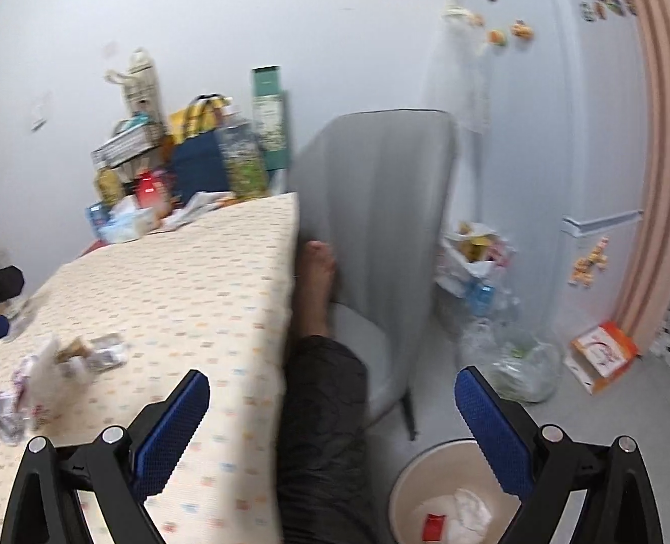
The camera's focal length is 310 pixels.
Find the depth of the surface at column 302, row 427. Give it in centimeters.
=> roughly 38.3 centimeters
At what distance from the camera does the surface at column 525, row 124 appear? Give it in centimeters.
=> roughly 73.7 centimeters
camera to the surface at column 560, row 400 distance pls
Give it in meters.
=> roughly 0.805 meters
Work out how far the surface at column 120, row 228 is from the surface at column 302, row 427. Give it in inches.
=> roughly 24.0 inches
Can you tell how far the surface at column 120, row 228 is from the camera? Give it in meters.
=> roughly 0.609 meters
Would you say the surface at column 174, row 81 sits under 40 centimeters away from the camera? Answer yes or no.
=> no
